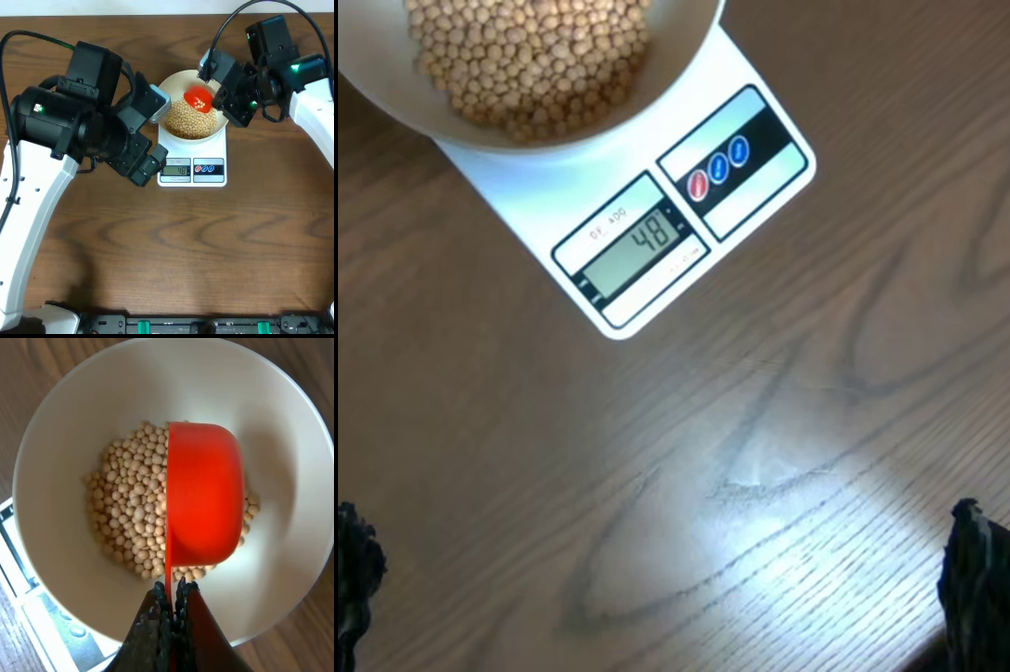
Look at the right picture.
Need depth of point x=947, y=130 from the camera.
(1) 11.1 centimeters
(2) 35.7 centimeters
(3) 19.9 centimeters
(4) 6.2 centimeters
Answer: 2
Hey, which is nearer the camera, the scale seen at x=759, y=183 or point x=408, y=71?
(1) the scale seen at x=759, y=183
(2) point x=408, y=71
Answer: 2
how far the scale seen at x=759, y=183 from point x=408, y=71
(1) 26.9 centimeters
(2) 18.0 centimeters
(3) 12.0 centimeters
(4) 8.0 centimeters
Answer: 2
